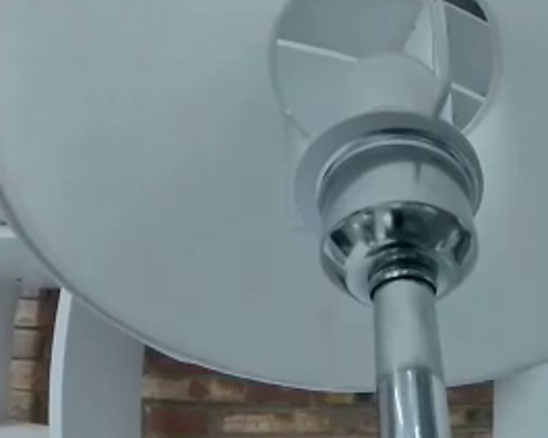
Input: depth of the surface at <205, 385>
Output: 552 mm
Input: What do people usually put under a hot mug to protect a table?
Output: A coaster
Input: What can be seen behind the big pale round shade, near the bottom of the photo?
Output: A brick wall and some white upright panels are behind the shade.
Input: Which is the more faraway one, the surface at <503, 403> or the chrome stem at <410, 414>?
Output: the surface at <503, 403>
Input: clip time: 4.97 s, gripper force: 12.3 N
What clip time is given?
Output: The clip time is 4.97 s.
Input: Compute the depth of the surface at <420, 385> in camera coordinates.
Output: 63 mm
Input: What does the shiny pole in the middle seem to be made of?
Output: It seems to be made of polished metal, like chrome.
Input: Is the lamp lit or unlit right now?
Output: It looks unlit.
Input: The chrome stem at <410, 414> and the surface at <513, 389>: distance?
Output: 613 mm
